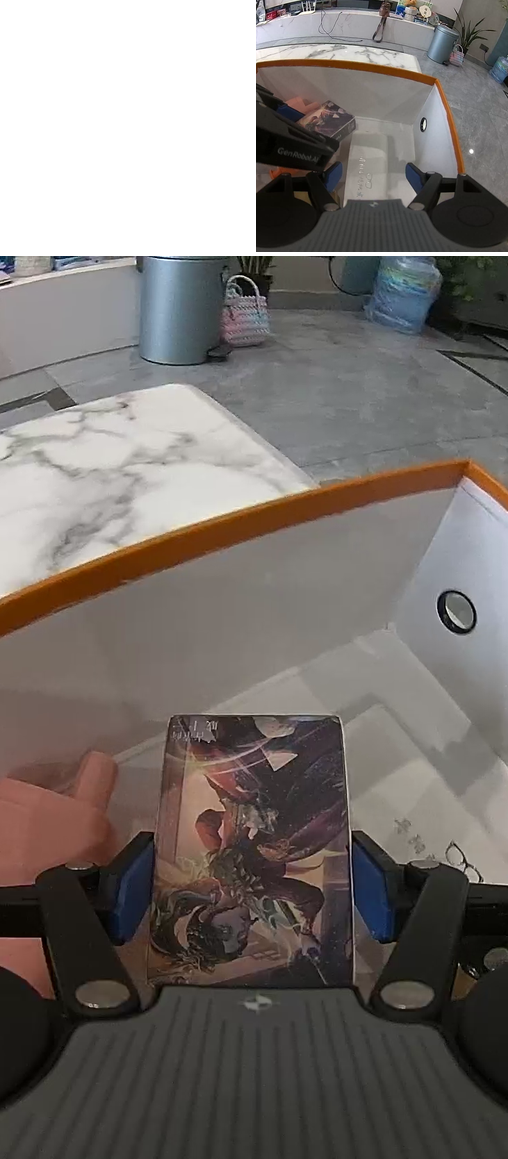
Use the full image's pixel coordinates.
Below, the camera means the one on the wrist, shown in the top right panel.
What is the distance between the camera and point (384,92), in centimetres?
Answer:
21.1 cm
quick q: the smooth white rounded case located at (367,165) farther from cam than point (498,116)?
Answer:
No
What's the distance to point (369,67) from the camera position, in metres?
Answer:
0.177 m
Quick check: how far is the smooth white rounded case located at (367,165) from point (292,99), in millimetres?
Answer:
159 mm
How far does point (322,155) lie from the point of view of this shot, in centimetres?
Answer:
9.6 cm
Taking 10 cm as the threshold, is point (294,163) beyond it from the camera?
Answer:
No
